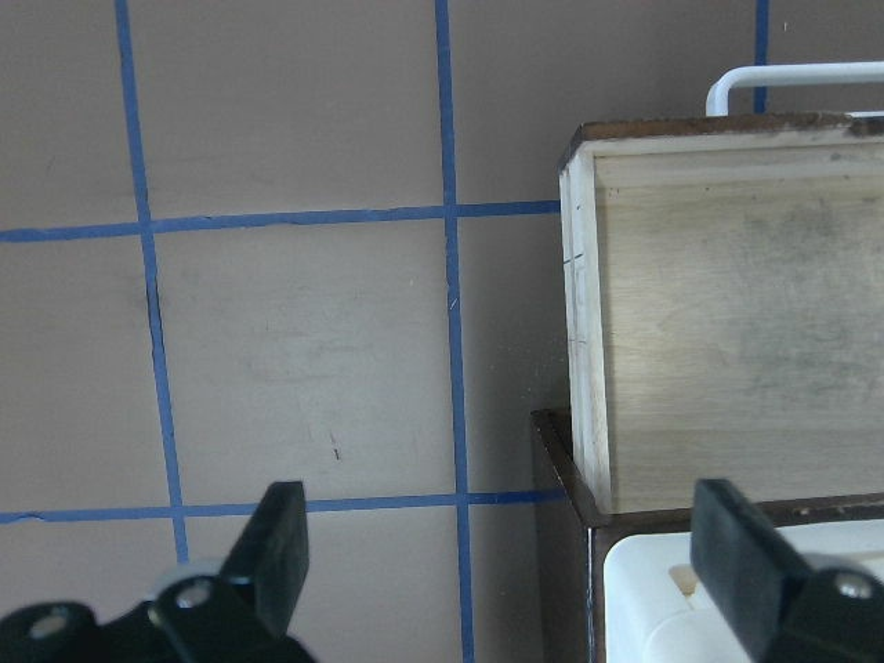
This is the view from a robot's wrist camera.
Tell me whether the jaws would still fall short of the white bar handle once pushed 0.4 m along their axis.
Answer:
No.
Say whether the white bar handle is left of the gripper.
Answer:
No.
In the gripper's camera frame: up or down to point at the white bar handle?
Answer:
up
